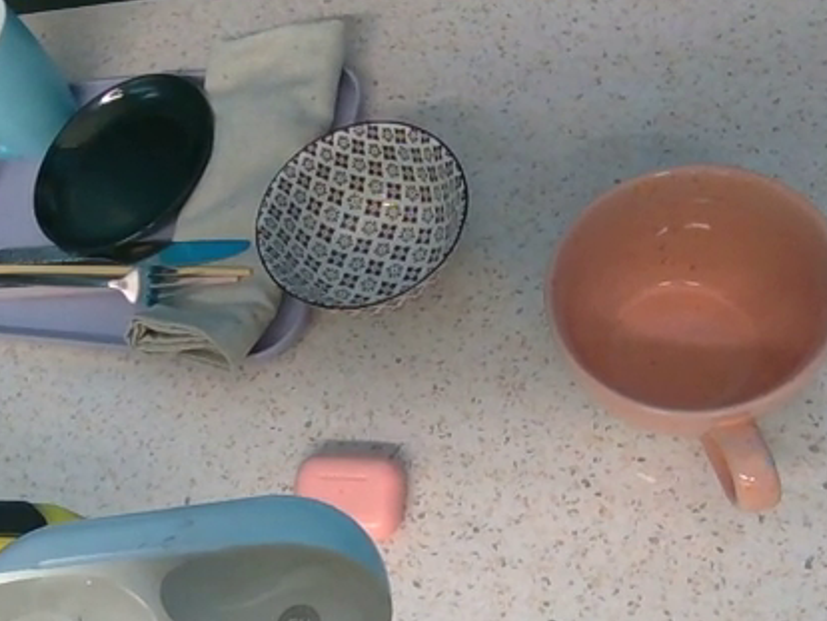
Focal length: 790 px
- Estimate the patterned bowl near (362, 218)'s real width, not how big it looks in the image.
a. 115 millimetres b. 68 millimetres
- a
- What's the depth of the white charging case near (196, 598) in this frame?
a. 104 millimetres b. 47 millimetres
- a
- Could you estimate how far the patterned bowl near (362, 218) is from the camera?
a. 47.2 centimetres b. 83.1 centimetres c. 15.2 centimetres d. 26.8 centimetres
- a
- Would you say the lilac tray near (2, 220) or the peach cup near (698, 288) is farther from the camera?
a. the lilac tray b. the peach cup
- a
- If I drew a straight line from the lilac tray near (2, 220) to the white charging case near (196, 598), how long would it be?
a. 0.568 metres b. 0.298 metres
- a
